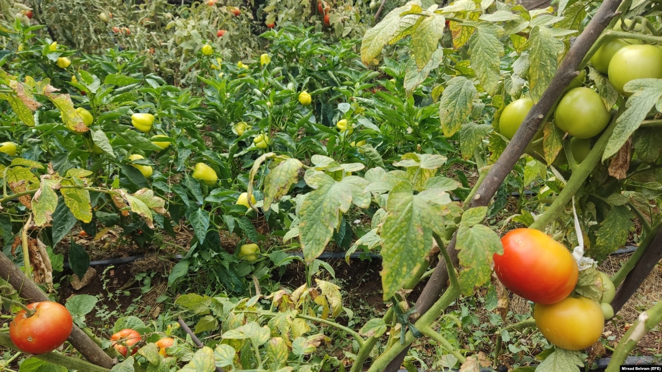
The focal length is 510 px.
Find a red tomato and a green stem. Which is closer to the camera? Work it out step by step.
Red tomato: pixel (535, 266), depth ≈ 50.9 cm
Green stem: pixel (578, 177), depth ≈ 57.4 cm
Depths: 50.9 < 57.4
Closer: red tomato
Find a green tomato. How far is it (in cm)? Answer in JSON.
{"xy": [582, 113], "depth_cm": 54.8}
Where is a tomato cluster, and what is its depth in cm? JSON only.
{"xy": [552, 288], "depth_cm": 52.3}
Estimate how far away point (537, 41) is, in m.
0.517
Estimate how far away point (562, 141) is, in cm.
59.9
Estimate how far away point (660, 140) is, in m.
0.563
